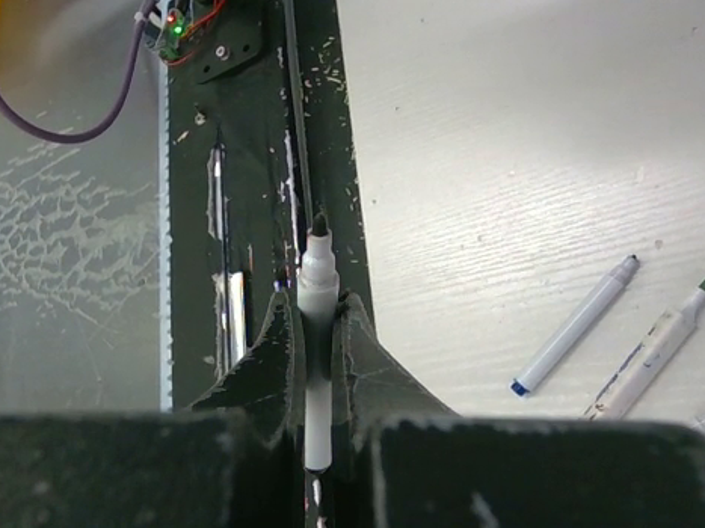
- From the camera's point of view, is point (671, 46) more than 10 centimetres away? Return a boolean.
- true
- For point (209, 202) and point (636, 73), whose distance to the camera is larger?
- Point (209, 202) lies farther out.
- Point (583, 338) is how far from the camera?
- Approximately 28.3 centimetres.
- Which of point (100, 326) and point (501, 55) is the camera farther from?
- Point (100, 326) lies farther out.
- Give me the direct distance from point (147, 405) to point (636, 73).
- roughly 37.1 centimetres
